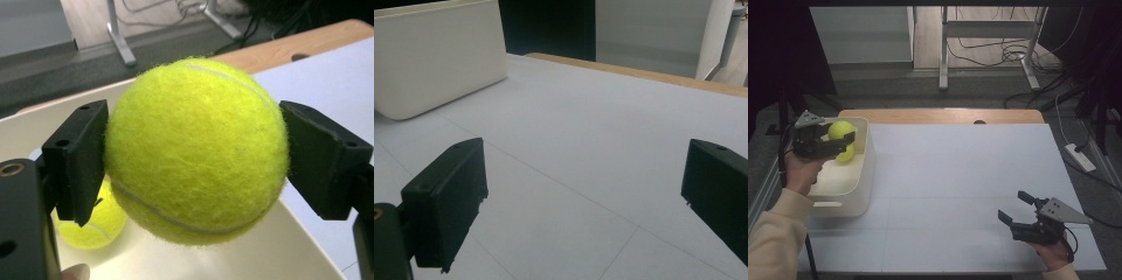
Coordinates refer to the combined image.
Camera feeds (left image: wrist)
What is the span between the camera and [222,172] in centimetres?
6.6

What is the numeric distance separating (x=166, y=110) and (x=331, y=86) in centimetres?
46.1

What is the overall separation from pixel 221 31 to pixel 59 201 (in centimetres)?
198.6

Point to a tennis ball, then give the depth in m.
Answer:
[196,151], 0.065 m

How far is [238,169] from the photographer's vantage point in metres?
0.067

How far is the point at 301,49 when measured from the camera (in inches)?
21.77

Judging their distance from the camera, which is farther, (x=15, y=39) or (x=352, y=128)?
(x=15, y=39)

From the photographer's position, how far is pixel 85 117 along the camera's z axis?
0.280 ft

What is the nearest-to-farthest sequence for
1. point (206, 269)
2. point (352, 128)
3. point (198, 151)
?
point (198, 151), point (206, 269), point (352, 128)

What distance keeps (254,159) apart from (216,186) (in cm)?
1.3

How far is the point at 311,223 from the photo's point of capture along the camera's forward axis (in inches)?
11.35

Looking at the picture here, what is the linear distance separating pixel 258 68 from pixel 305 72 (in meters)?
0.085

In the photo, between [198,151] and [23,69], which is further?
[23,69]

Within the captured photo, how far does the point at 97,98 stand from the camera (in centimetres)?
20.4

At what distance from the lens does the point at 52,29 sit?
142.7cm

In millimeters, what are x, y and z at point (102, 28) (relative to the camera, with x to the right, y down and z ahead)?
(-617, -812, 1812)

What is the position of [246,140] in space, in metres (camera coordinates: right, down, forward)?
(0.016, 0.000, 0.067)

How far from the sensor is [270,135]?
0.073 metres
